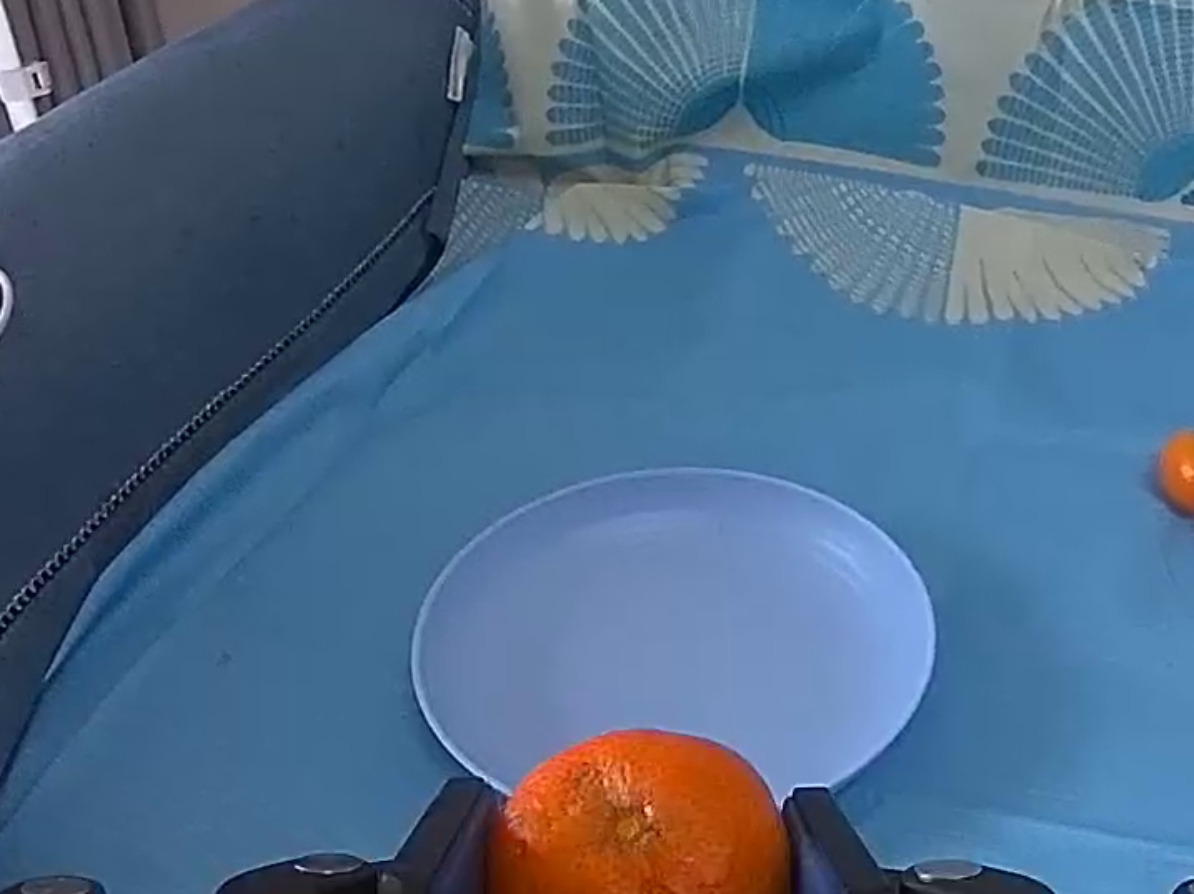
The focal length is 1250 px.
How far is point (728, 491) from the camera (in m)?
0.53
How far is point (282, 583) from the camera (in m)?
0.54
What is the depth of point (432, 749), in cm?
45.6
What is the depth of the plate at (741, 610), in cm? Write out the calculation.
Physical size: about 19.8 cm
Edges: (416, 623), (935, 639)
Size in pixels = sqrt((935 - 416)^2 + (639 - 623)^2) = 519 px
Depth = focal length * physical size / size in pixels = 1250 * 19.8 / 519 = 47.7 cm
